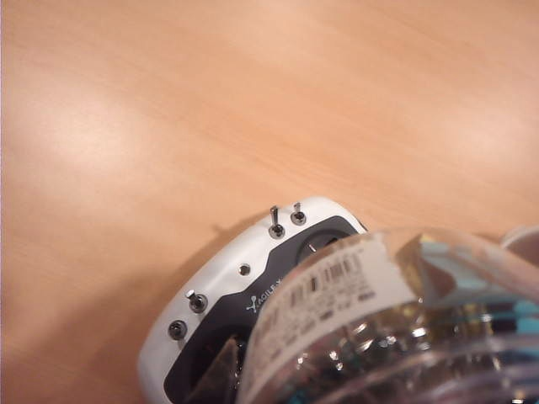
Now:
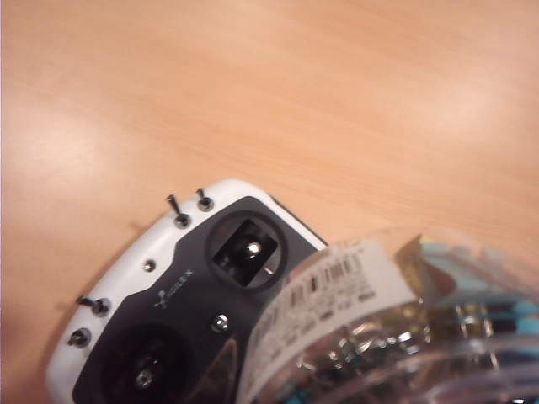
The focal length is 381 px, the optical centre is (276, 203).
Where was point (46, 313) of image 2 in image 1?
[126, 299]
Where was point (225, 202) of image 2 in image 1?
[316, 218]
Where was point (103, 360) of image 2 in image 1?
[195, 354]
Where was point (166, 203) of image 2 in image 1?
[245, 208]
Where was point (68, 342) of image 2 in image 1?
[166, 332]
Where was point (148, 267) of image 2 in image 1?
[242, 270]
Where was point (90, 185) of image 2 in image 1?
[177, 182]
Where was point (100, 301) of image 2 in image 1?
[198, 297]
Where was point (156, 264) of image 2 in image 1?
[250, 269]
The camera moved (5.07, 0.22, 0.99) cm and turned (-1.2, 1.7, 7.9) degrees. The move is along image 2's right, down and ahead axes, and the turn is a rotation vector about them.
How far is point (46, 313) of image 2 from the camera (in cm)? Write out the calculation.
Match in image 1: (126, 299)
Lens distortion: small
Corrected for the turn = (126, 299) rotated by (1.2, -1.7, -7.9) degrees = (128, 312)
Disparity in x = 128 - 46 = 82 px
Pixels from centre = 128 - 276 = -148 px
Depth = (focal length × move right - pixels from centre × move ahead) / disparity = (381 × 5.07 - (-148) × 0.99) / 82 = (1931.67 - (-146.52)) / 82 = 2078.19 / 82 = 25.3 cm
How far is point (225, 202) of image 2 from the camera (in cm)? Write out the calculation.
Match in image 1: (316, 218)
Lens distortion: small
Corrected for the turn = (316, 218) rotated by (1.2, -1.7, -7.9) degrees = (306, 205)
Disparity in x = 306 - 225 = 81 px
Pixels from centre = 306 - 276 = 30 px
Depth = (focal length × move right - pixels from centre × move ahead) / disparity = (381 × 5.07 - 30 × 0.99) / 81 = (1931.67 - 29.7) / 81 = 1901.97 / 81 = 23.5 cm
